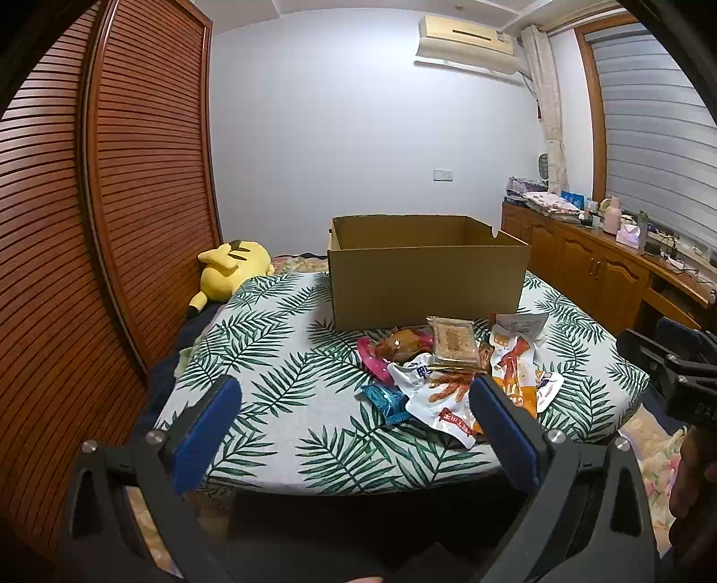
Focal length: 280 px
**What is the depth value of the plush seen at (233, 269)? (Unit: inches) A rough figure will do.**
approx. 39 inches

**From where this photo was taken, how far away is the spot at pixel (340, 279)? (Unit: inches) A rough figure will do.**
approx. 14 inches

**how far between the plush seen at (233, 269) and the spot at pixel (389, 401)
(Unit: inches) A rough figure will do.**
approx. 36 inches

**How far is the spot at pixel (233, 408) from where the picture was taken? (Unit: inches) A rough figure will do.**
approx. 4 inches

